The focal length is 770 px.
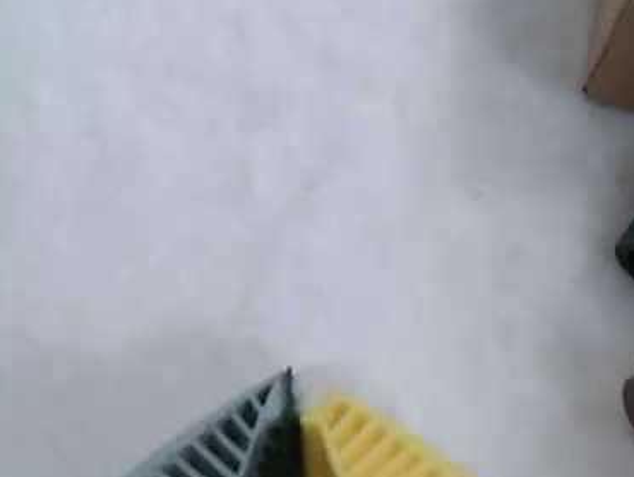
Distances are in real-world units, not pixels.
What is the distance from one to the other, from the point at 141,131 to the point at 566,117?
0.102 metres

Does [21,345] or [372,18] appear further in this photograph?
[372,18]

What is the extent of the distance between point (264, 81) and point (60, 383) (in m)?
0.085

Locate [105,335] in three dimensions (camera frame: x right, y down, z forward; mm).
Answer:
(-46, 21, 170)

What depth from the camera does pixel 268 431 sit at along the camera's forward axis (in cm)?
11.4

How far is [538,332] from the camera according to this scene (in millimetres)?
166

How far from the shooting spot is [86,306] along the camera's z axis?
173 millimetres

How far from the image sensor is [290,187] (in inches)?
7.12

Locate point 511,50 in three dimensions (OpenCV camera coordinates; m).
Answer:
(0.048, -0.047, 0.192)

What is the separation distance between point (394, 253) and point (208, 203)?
0.147 feet

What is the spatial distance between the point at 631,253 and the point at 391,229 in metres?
0.052

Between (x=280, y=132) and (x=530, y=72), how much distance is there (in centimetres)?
6.3

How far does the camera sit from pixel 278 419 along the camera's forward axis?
0.384 ft

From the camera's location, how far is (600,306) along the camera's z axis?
0.549 feet

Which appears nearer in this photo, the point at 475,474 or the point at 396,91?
the point at 475,474

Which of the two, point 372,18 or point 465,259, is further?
point 372,18

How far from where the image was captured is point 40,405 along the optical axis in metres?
0.165

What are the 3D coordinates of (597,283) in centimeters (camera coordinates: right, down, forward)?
(6.2, 1.0, 16.9)

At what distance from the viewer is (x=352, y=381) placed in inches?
6.45

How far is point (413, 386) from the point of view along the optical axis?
0.534ft
